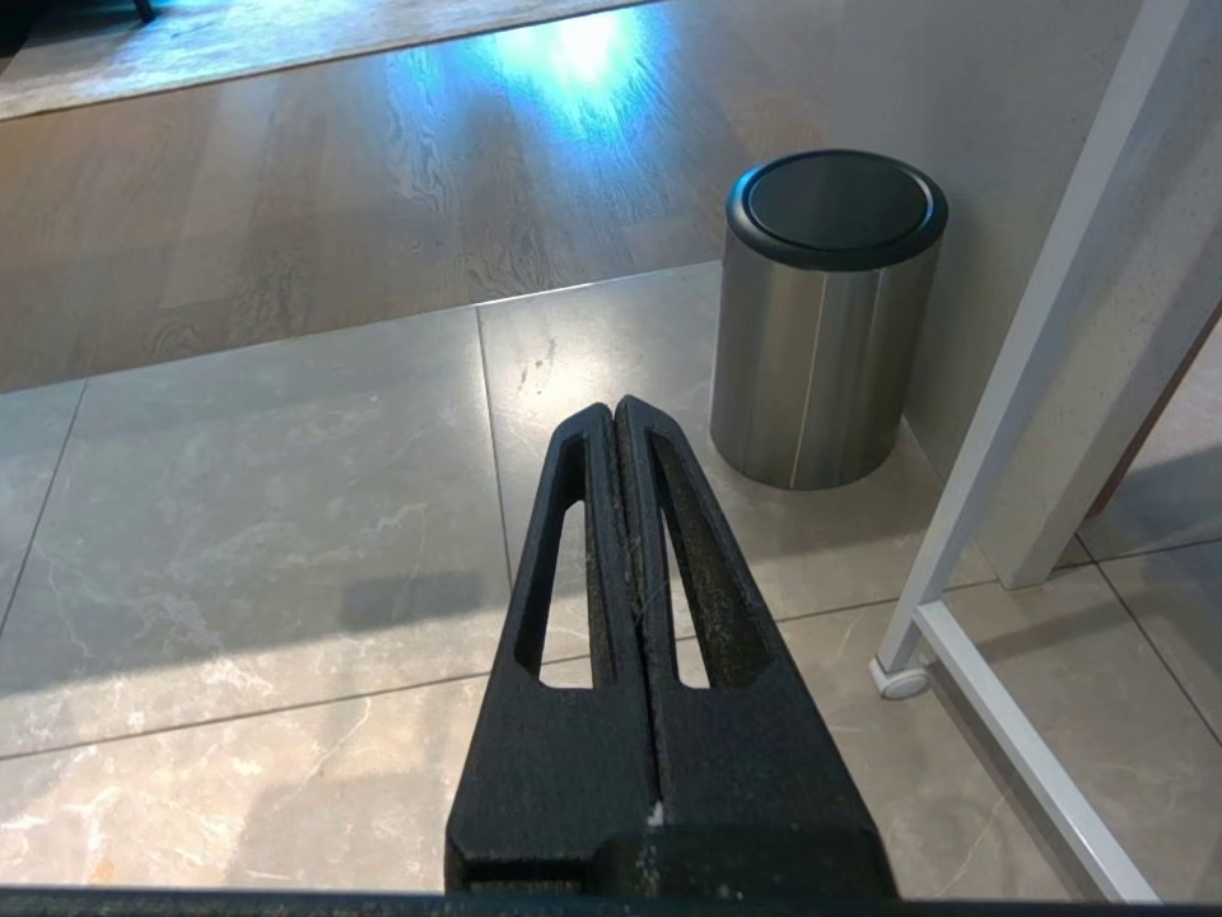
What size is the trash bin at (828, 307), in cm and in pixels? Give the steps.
Actual span ≈ 35.9 cm
Edge pixels: (815, 488), (841, 150)
Apparent span = √((841 - 815)² + (488 - 150)²) = 339 px
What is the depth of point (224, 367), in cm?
119.6
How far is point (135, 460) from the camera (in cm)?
109.1
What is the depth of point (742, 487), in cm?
95.0
